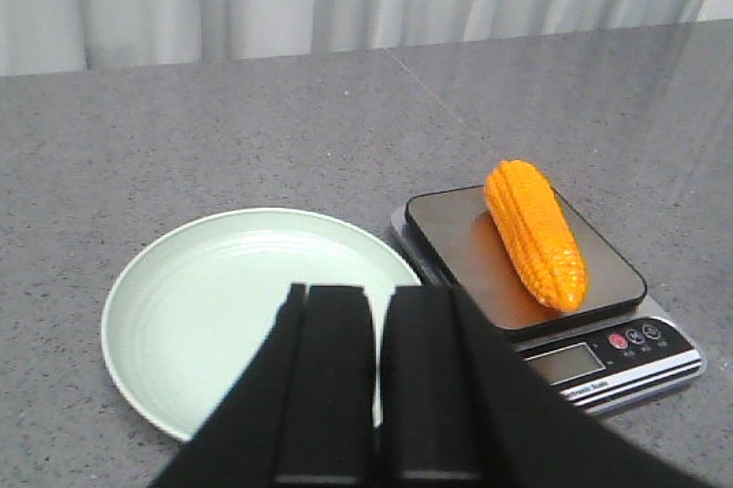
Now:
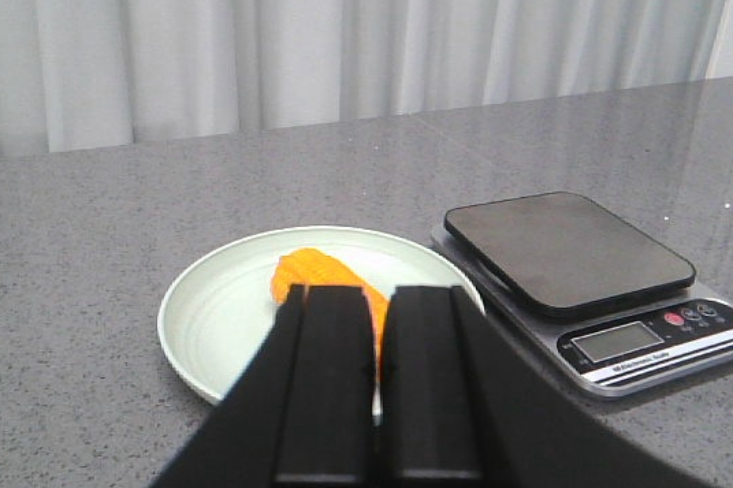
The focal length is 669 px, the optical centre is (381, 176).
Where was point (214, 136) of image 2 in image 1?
[174, 65]
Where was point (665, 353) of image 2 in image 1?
[604, 382]
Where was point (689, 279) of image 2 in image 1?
[640, 298]
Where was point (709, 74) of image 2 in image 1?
[701, 15]
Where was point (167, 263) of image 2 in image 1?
[117, 233]
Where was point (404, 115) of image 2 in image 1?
[379, 50]
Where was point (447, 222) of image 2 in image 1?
[408, 212]
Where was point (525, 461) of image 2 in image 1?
on the gripper
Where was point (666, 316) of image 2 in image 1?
[611, 337]
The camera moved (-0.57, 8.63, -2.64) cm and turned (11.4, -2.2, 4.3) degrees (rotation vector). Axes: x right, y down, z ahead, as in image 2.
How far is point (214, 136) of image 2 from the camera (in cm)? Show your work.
In image 1: (174, 65)
Lens distortion: small
With the camera's turn undone = (174, 65) rotated by (-11.4, 2.2, -4.3) degrees = (201, 214)
Shift in y = 214 − 136 = 78 px
Pixels from centre = 214 − 176 = 38 px
Depth = (focal length × move down − pixels from centre × move ahead) ÷ shift = (669 × 8.63 − 38 × (-2.64)) ÷ 78 = (5773.47 − (-100.32)) ÷ 78 = 5873.79 ÷ 78 = 75.3 cm
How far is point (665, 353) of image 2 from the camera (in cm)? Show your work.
In image 1: (604, 382)
Lens distortion: small
With the camera's turn undone = (604, 382) rotated by (-11.4, 2.2, -4.3) degrees = (675, 523)
Shift in y = 523 − 353 = 170 px
Pixels from centre = 523 − 176 = 347 px
Depth = (focal length × move down − pixels from centre × move ahead) ÷ shift = (669 × 8.63 − 347 × (-2.64)) ÷ 170 = (5773.47 − (-916.08)) ÷ 170 = 6689.55 ÷ 170 = 39.4 cm
